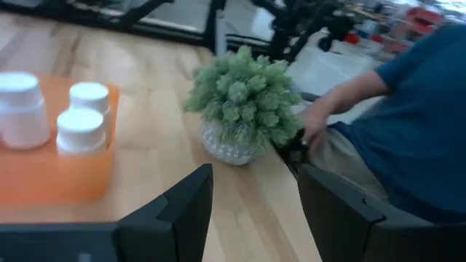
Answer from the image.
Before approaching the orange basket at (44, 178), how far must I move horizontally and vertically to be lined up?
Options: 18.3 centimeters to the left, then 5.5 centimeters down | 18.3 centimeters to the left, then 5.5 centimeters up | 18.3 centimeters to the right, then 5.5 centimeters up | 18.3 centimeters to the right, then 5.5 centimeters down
18.3 centimeters to the left, then 5.5 centimeters down
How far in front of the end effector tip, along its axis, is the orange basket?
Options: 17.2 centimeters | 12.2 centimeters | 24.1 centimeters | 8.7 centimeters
8.7 centimeters
